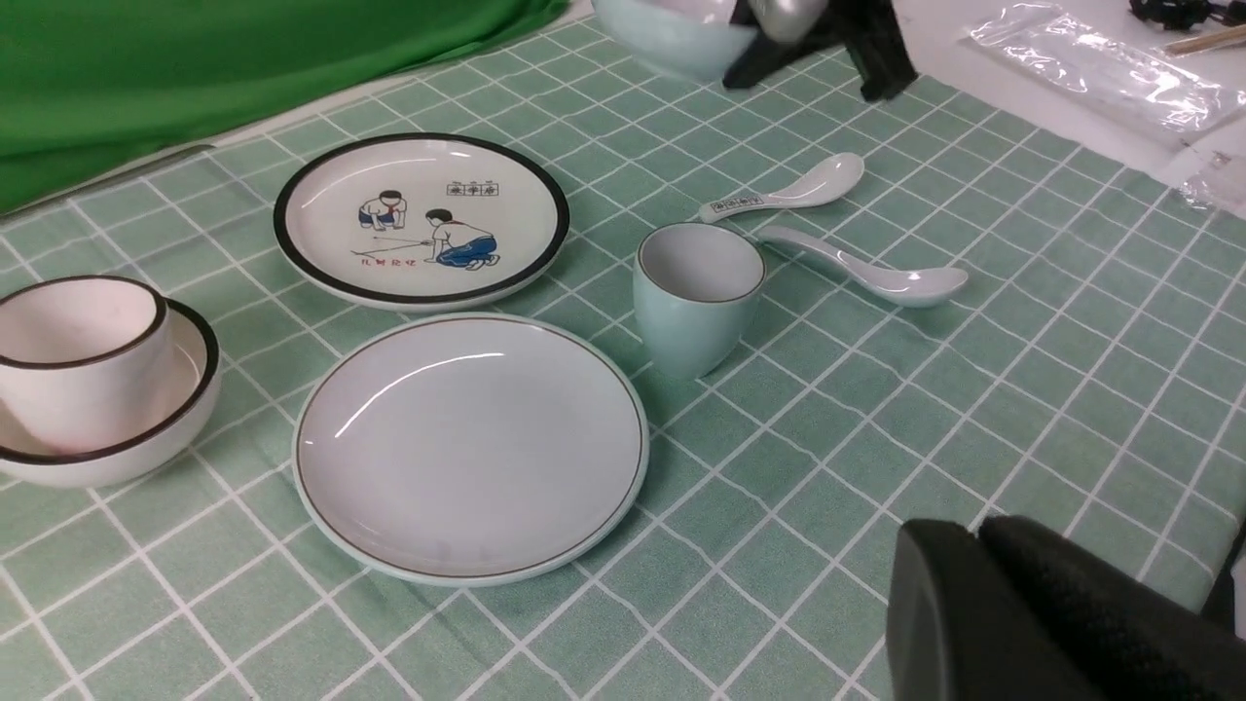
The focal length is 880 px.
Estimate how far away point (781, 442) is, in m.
0.50
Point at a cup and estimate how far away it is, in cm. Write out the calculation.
Pixel: (698, 274)
Edge pixels: (669, 375), (711, 226)
Span in pixels = √((711 − 669)² + (375 − 226)²) = 155 px
Real span ≈ 9.1 cm
Depth = focal length × real span ÷ span in pixels = 880 × 9.1 ÷ 155 = 51.7 cm
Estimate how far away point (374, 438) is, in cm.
46.4
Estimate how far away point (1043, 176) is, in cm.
73.6
